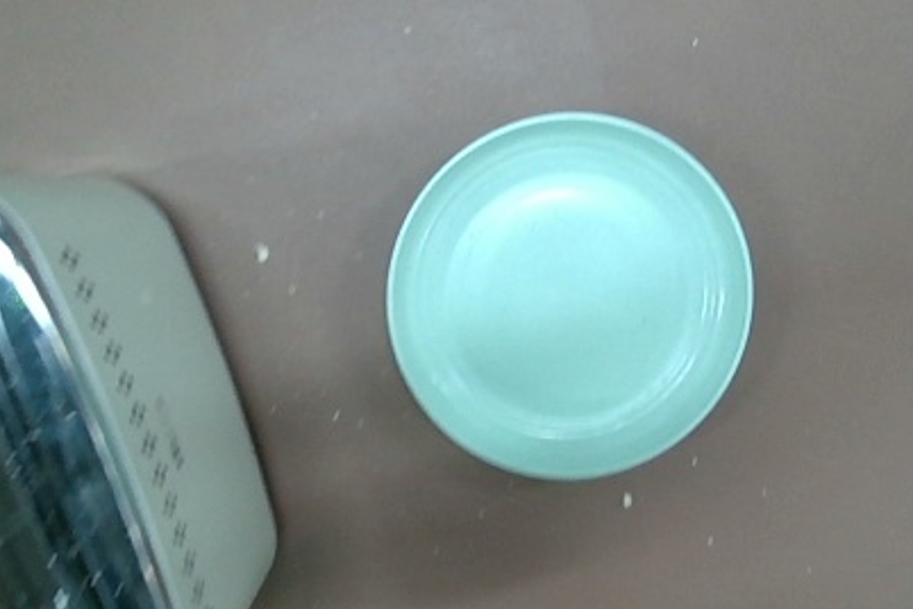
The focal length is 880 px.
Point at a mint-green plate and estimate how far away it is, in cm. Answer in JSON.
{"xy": [573, 267], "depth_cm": 49.1}
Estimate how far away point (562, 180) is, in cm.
47.9
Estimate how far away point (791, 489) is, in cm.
52.8
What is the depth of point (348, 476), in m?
0.511
